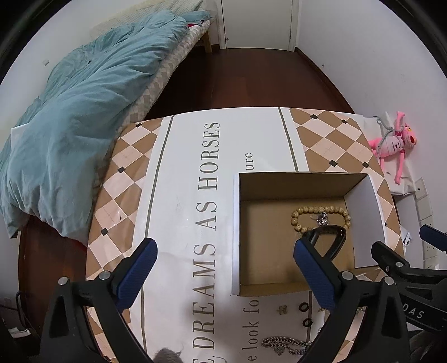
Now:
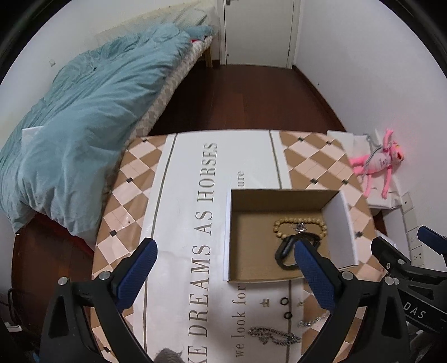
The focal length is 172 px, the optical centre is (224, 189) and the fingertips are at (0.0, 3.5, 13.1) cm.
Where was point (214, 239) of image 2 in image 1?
[219, 236]
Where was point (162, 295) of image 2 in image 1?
[161, 304]
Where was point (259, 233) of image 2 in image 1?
[273, 227]
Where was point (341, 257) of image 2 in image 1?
[368, 253]
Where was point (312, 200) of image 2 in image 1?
[334, 185]
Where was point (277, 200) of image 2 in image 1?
[294, 186]
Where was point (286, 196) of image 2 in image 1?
[304, 180]
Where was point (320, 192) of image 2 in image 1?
[343, 175]
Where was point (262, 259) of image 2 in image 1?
[278, 258]
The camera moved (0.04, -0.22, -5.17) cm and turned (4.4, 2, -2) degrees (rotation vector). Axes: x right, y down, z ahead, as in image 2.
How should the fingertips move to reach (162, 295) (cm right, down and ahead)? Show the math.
In image 1: (161, 304)
Lens distortion: too large to triangulate
Depth ≈ 21.7 cm
Right of the camera ≈ -9.7 cm
Down from the camera ≈ 16.4 cm
Offset = (right, down, depth) − fingertips = (-9.7, 16.4, 21.7) − (0.0, 3.5, 13.1) = (-9.7, 12.9, 8.6) cm
Between the fingers? no
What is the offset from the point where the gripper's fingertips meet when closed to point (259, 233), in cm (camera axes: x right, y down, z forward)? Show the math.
In image 1: (273, 227)
Lens distortion: small
With the camera's turn undone = (273, 227) rotated by (-4.4, -2, 2) degrees = (266, 242)
Shift in y = 242 − 233 = 9 px, too small to triangulate
Depth ≈ 26.6 cm
Right of the camera ≈ 5.5 cm
Down from the camera ≈ 7.1 cm
Offset = (right, down, depth) − fingertips = (5.5, 7.1, 26.6) − (0.0, 3.5, 13.1) = (5.5, 3.6, 13.5) cm
Between the fingers? no
